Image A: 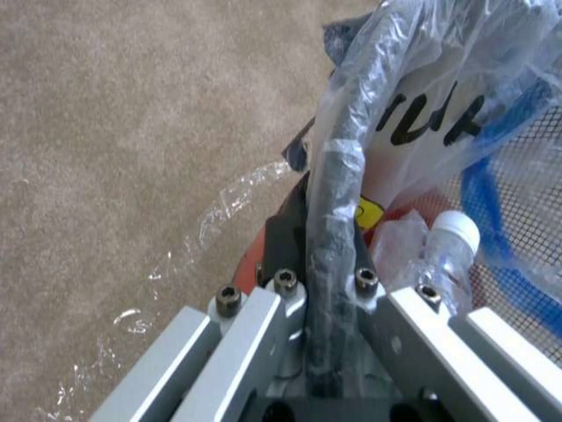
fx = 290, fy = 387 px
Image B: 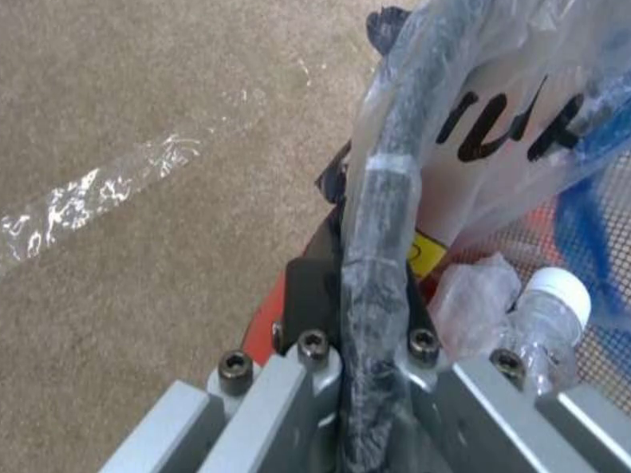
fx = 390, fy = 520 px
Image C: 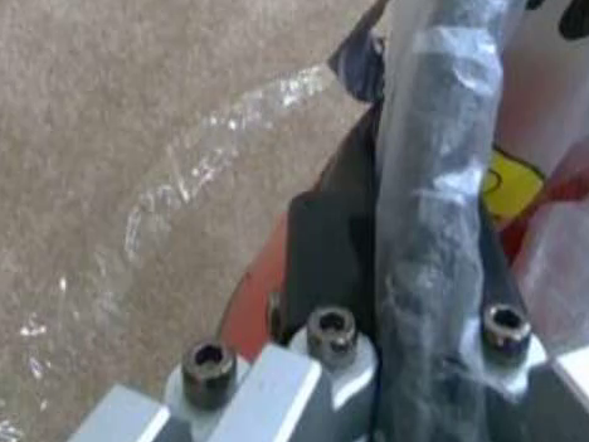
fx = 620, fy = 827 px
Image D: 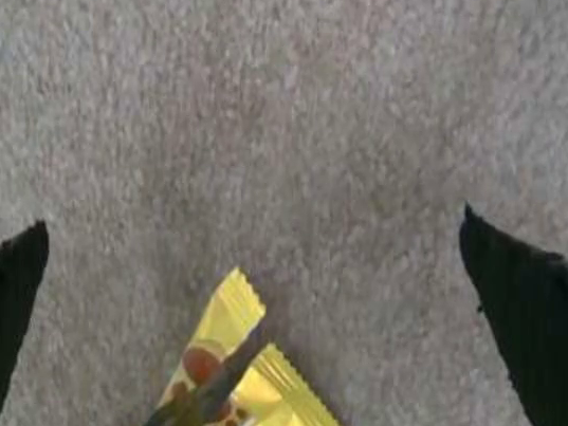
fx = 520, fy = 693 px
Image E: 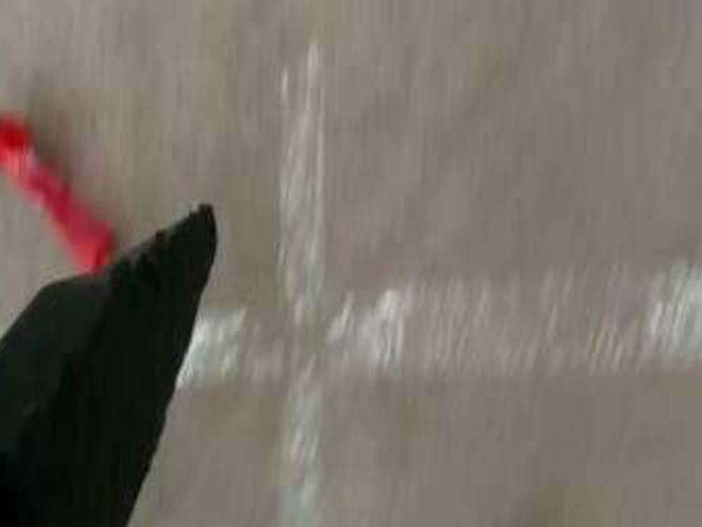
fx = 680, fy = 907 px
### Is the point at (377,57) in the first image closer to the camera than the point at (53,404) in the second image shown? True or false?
True.

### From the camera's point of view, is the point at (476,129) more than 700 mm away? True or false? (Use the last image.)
False.

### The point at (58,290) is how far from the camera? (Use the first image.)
363 mm.

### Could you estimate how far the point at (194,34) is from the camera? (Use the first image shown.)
600 mm.

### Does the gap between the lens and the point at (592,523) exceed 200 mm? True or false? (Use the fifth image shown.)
True.

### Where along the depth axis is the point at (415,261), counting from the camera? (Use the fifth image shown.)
468 mm.

